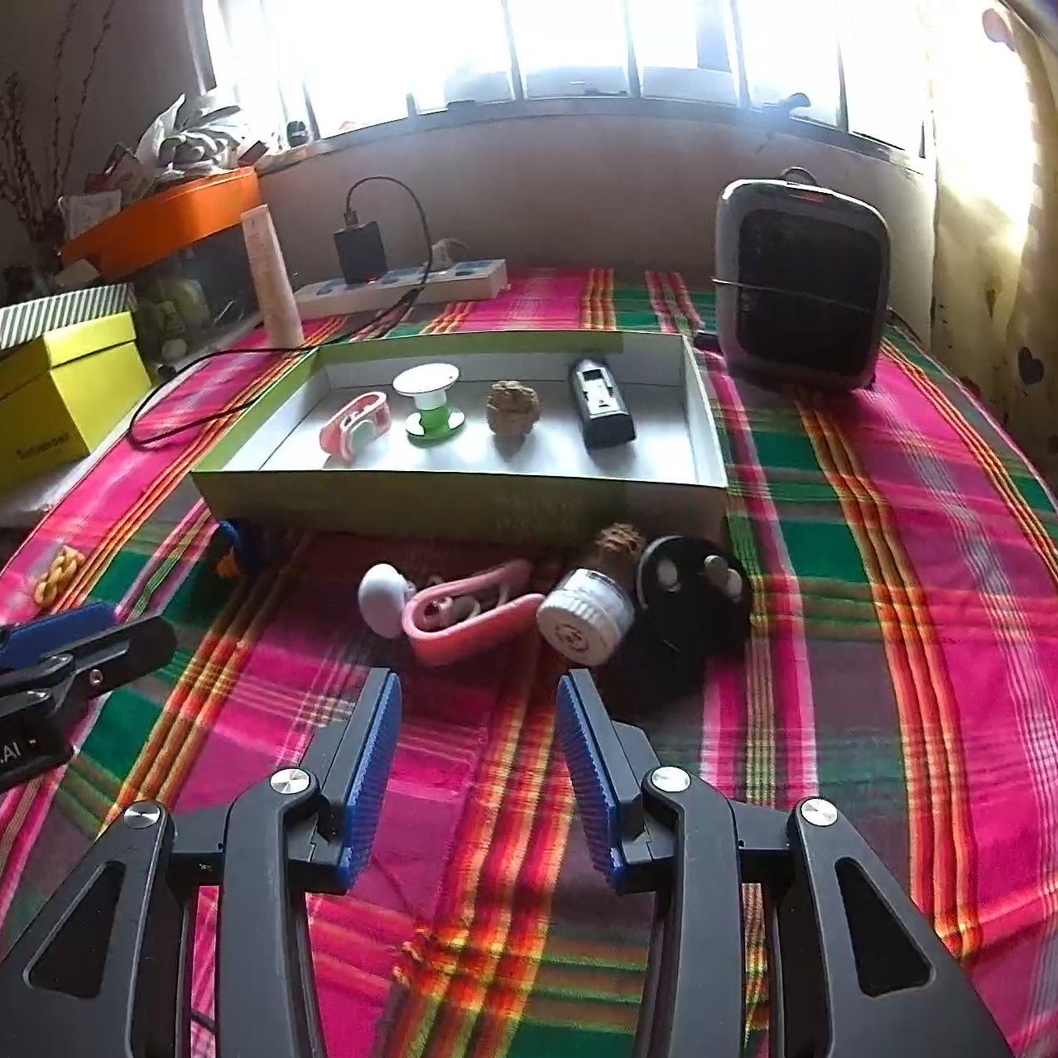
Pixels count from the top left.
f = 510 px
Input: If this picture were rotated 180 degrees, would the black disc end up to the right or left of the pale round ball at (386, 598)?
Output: left
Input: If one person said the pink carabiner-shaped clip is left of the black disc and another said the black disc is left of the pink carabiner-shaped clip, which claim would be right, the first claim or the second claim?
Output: the first claim
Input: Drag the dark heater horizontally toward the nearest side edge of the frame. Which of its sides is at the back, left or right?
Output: left
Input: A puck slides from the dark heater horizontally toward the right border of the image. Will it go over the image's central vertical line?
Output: no
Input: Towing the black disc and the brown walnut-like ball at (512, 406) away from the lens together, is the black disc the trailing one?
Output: yes
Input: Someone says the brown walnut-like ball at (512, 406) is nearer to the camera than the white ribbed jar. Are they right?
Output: no
